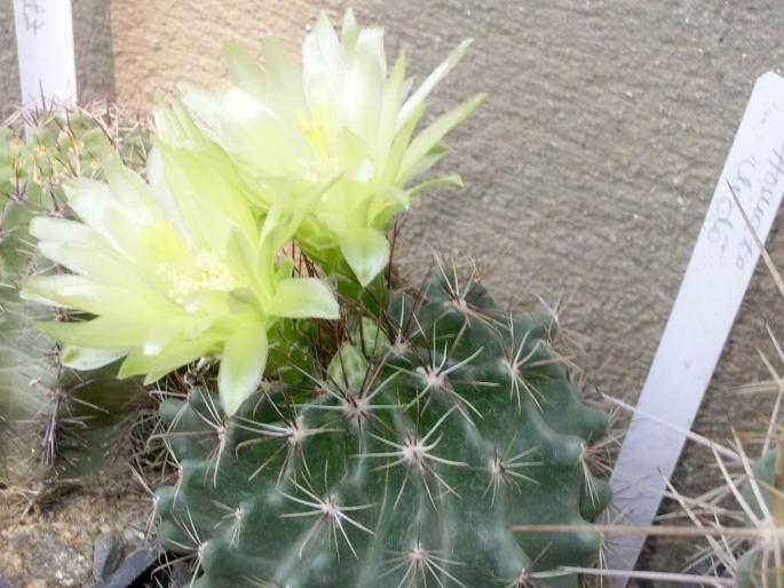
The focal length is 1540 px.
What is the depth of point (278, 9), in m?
0.318
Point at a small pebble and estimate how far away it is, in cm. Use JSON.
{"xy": [107, 555], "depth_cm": 27.2}
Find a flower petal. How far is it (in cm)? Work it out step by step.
Location: (432, 82)
Edge pixels: (397, 129), (469, 39)
Span in pixels = √((469 − 397)² + (129 − 39)²) = 115 px
Actual span ≈ 1.7 cm
Depth = focal length × actual span ÷ span in pixels = 1540 × 1.7 ÷ 115 = 22.8 cm
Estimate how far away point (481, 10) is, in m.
0.289
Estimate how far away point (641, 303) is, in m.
0.287
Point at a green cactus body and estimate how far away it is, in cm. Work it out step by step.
Location: (393, 459)
Edge pixels: (159, 503), (606, 418)
Span in pixels = √((606 − 159)² + (503 − 418)²) = 455 px
Actual span ≈ 6.6 cm
Depth = focal length × actual span ÷ span in pixels = 1540 × 6.6 ÷ 455 = 22.3 cm
